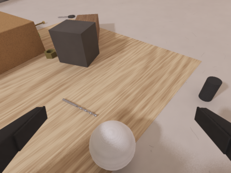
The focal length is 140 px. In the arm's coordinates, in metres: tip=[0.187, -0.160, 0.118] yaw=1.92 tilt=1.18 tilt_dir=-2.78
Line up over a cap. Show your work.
Cap: at (210, 88)
Going straight down, the gripper lands at: (120, 125)
Offset right in the image ≈ 0.103 m
Offset up in the image ≈ 0.059 m
Image right, in the arm's axes = (cos(yaw), sin(yaw)) = (cos(1.92), sin(1.92)) = (-0.342, 0.940)
Image up, in the arm's axes = (-sin(yaw), cos(yaw)) = (-0.940, -0.342)
Move = offset right × image right + offset up × image up = 0.103 × (-0.342, 0.940) + 0.059 × (-0.940, -0.342) = (-0.091, 0.077) m
Target = tip + move = (0.187, -0.160) + (-0.091, 0.077) = (0.096, -0.083) m
Distance to move = √((-0.091)² + 0.077²) = 0.119 m
Lined up to begin with (within 0.02 m)? 0.119 ≥ 0.02, so no
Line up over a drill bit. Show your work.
Drill bit: at (78, 107)
Going straight down, the gripper lands at: (120, 125)
Offset right in the image ≈ -0.052 m
Offset up in the image ≈ 0.048 m
Image right, in the arm's axes = (cos(yaw), sin(yaw)) = (cos(1.92), sin(1.92)) = (-0.342, 0.940)
Image up, in the arm's axes = (-sin(yaw), cos(yaw)) = (-0.940, -0.342)
Move = offset right × image right + offset up × image up = -0.052 × (-0.342, 0.940) + 0.048 × (-0.940, -0.342) = (-0.027, -0.065) m
Target = tip + move = (0.187, -0.160) + (-0.027, -0.065) = (0.160, -0.225) m
Distance to move = √((-0.027)² + (-0.065)²) = 0.070 m
Lined up to begin with (within 0.02 m)? 0.070 ≥ 0.02, so no
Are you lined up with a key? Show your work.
Key: at (68, 16)
Going straight down, the gripper lands at: (120, 125)
Offset right in the image ≈ -0.157 m
Offset up in the image ≈ 0.396 m
Image right, in the arm's axes = (cos(yaw), sin(yaw)) = (cos(1.92), sin(1.92)) = (-0.342, 0.940)
Image up, in the arm's axes = (-sin(yaw), cos(yaw)) = (-0.940, -0.342)
Move = offset right × image right + offset up × image up = -0.157 × (-0.342, 0.940) + 0.396 × (-0.940, -0.342) = (-0.319, -0.283) m
Target = tip + move = (0.187, -0.160) + (-0.319, -0.283) = (-0.132, -0.443) m
Distance to move = √((-0.319)² + (-0.283)²) = 0.426 m
Lined up (within 0.02 m)? 0.426 ≥ 0.02, so no
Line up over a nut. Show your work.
Nut: at (51, 54)
Going straight down, the gripper lands at: (120, 125)
Offset right in the image ≈ -0.127 m
Offset up in the image ≈ 0.165 m
Image right, in the arm's axes = (cos(yaw), sin(yaw)) = (cos(1.92), sin(1.92)) = (-0.342, 0.940)
Image up, in the arm's axes = (-sin(yaw), cos(yaw)) = (-0.940, -0.342)
Move = offset right × image right + offset up × image up = -0.127 × (-0.342, 0.940) + 0.165 × (-0.940, -0.342) = (-0.112, -0.176) m
Target = tip + move = (0.187, -0.160) + (-0.112, -0.176) = (0.075, -0.336) m
Distance to move = √((-0.112)² + (-0.176)²) = 0.209 m
Lined up to begin with (within 0.02 m)? 0.209 ≥ 0.02, so no
